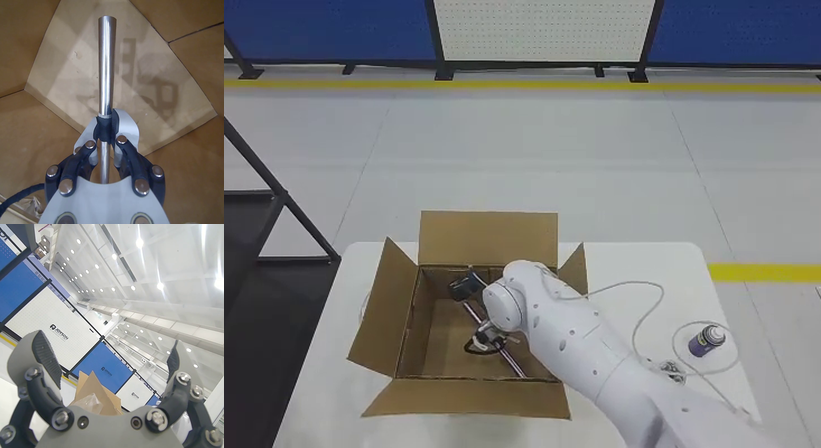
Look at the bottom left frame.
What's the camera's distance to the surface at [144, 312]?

About 11749 millimetres from the camera.

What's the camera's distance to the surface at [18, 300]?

About 1962 millimetres from the camera.

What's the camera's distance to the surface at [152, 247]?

About 7151 millimetres from the camera.

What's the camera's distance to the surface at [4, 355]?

About 1622 millimetres from the camera.

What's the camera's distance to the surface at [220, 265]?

About 5557 millimetres from the camera.

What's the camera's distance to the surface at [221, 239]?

About 4790 millimetres from the camera.

